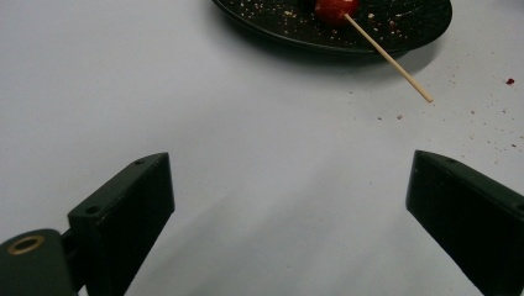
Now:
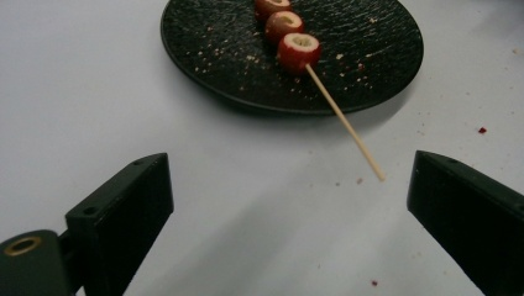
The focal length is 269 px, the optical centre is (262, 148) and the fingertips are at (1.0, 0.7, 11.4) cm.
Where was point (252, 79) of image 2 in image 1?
[293, 28]
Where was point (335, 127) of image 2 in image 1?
[372, 74]
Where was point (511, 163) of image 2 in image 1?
out of view
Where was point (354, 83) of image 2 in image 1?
[388, 35]
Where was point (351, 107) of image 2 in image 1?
[390, 50]
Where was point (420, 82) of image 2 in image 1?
[447, 42]
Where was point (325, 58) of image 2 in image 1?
[357, 17]
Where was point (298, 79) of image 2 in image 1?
[335, 31]
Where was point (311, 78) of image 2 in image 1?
[352, 25]
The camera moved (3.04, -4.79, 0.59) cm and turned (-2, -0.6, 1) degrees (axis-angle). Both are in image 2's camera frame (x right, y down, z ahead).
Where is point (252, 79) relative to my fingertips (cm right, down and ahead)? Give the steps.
In image 1: (293, 28)
Lens distortion: small
Without the rotation = (293, 28) rotated by (2, 0.6, -1) degrees = (294, 16)
Shift in y = 16 − 79 = -63 px
Pixels from centre = 16 − 148 = -132 px
Depth = (focal length × move down − pixels from centre × move ahead) ÷ shift = (269 × (-4.79) − (-132) × 0.59) ÷ (-63) = (-1288.51 − (-77.88)) ÷ (-63) = -1210.63 ÷ (-63) = 19.2 cm
Right of the camera = (x − centre x) × depth ÷ focal length = (252 − 262) × 19.2 ÷ 269 = -0.7 cm
Down from the camera = (y − centre y) × depth ÷ focal length = (79 − 148) × 19.2 ÷ 269 = -4.9 cm
Offset = (right, down, depth) − fingertips = (-0.7, -4.9, 19.2) − (1.0, 0.7, 11.4) = (-1.7, -5.6, 7.8) cm
Would the fingertips close on that exact spot? no
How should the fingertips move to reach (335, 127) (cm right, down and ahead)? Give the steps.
In image 1: (372, 74)
Lens distortion: small
Without the rotation = (372, 74) rotated by (2, 0.6, -1) degrees = (375, 61)
Shift in y = 61 − 127 = -66 px
Pixels from centre = 61 − 148 = -87 px
Depth = (focal length × move down − pixels from centre × move ahead) ÷ shift = (269 × (-4.79) − (-87) × 0.59) ÷ (-66) = (-1288.51 − (-51.33)) ÷ (-66) = -1237.18 ÷ (-66) = 18.7 cm
Right of the camera = (x − centre x) × depth ÷ focal length = (335 − 262) × 18.7 ÷ 269 = 5.1 cm
Down from the camera = (y − centre y) × depth ÷ focal length = (127 − 148) × 18.7 ÷ 269 = -1.5 cm
Offset = (right, down, depth) − fingertips = (5.1, -1.5, 18.7) − (1.0, 0.7, 11.4) = (4.1, -2.2, 7.3) cm
Would the fingertips close on that exact spot? no
